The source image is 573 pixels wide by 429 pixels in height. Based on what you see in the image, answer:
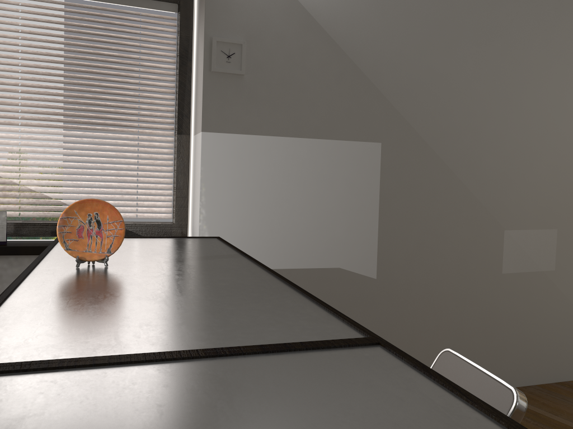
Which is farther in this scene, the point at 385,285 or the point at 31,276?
the point at 385,285

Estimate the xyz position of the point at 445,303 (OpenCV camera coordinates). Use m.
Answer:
(1.05, 0.59, 3.27)

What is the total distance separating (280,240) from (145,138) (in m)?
0.98

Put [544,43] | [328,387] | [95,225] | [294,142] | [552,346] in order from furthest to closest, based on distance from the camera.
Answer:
[552,346]
[544,43]
[294,142]
[95,225]
[328,387]

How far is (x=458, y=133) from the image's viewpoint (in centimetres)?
320

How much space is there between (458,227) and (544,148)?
0.87m

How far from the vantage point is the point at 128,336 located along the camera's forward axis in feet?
2.68

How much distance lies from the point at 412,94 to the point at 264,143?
1.00m

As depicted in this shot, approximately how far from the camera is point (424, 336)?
324 centimetres

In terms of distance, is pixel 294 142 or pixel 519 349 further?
pixel 519 349

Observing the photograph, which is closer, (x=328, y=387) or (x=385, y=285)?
(x=328, y=387)

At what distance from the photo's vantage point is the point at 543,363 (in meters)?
3.58

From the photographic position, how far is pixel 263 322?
0.93 m

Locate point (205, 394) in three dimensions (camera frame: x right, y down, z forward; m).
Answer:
(-0.10, 0.22, 0.61)

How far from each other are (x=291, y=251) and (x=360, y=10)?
148cm

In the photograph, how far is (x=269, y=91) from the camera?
2.78 meters

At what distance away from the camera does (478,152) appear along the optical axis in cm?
326

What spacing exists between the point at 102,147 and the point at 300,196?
1165 mm

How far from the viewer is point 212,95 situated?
8.80 feet

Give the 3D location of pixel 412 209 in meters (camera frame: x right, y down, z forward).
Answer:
(0.80, -0.03, 3.13)

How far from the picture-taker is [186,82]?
9.49ft

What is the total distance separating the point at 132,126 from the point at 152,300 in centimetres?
200

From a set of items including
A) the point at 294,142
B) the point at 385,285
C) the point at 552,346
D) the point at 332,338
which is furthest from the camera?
the point at 552,346
